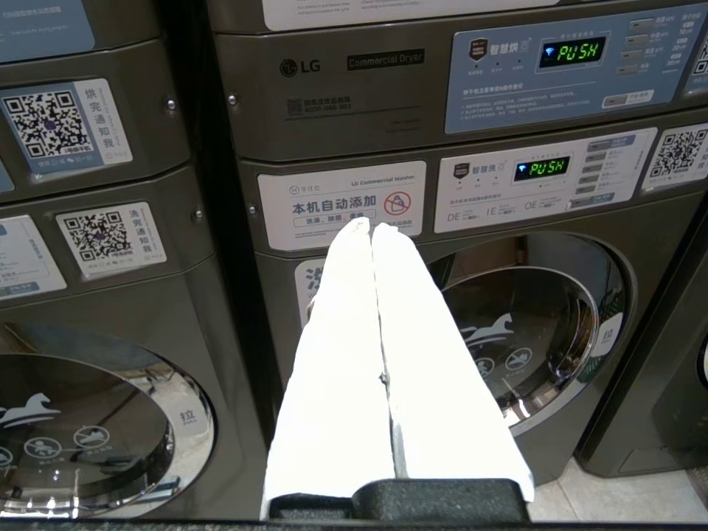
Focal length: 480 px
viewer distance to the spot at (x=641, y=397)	40.9 in.
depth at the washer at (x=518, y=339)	32.7 in.
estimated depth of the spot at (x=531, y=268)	28.4 in.
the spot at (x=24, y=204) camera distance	18.9 in.
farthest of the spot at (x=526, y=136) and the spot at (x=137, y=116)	The spot at (x=526, y=136).
